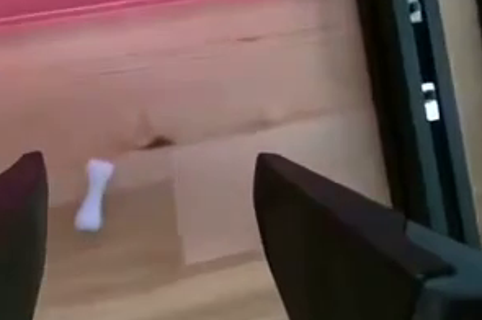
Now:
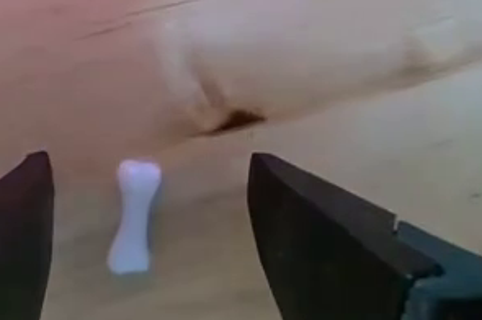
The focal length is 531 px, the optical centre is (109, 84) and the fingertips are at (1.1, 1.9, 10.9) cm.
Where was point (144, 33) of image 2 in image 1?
[109, 85]
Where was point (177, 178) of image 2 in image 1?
[122, 174]
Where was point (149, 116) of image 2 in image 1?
[106, 135]
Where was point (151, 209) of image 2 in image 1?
[105, 191]
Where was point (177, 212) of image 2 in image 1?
[120, 195]
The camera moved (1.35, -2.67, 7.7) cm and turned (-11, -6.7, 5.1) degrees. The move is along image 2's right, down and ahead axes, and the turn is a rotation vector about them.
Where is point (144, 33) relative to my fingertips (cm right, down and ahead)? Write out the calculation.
Same point in image 1: (109, 85)
Lens distortion: small
With the camera's turn undone = (109, 85) rotated by (11, 6.7, -5.1) degrees = (168, -21)
Shift in y = -21 − 33 = -54 px
Pixels from centre = -21 − 84 = -105 px
Depth = (focal length × move down − pixels from centre × move ahead) ÷ shift = (531 × (-2.67) − (-105) × 7.7) ÷ (-54) = (-1417.77 − (-808.5)) ÷ (-54) = -609.27 ÷ (-54) = 11.3 cm
Right of the camera = (x − centre x) × depth ÷ focal length = (144 − 109) × 11.3 ÷ 531 = 0.7 cm
Down from the camera = (y − centre y) × depth ÷ focal length = (33 − 84) × 11.3 ÷ 531 = -1.1 cm
Offset = (right, down, depth) − fingertips = (0.7, -1.1, 11.3) − (1.1, 1.9, 10.9) = (-0.4, -3.0, 0.4) cm
Between the fingers? no
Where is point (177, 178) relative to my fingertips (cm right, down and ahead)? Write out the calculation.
Same point in image 1: (122, 174)
Lens distortion: small
With the camera's turn undone = (122, 174) rotated by (11, 6.7, -5.1) degrees = (188, 67)
Shift in y = 67 − 178 = -111 px
Pixels from centre = 67 − 84 = -17 px
Depth = (focal length × move down − pixels from centre × move ahead) ÷ shift = (531 × (-2.67) − (-17) × 7.7) ÷ (-111) = (-1417.77 − (-130.9)) ÷ (-111) = -1286.87 ÷ (-111) = 11.6 cm
Right of the camera = (x − centre x) × depth ÷ focal length = (177 − 109) × 11.6 ÷ 531 = 1.5 cm
Down from the camera = (y − centre y) × depth ÷ focal length = (178 − 84) × 11.6 ÷ 531 = 2.1 cm
Offset = (right, down, depth) − fingertips = (1.5, 2.1, 11.6) − (1.1, 1.9, 10.9) = (0.4, 0.2, 0.7) cm
Between the fingers? maybe
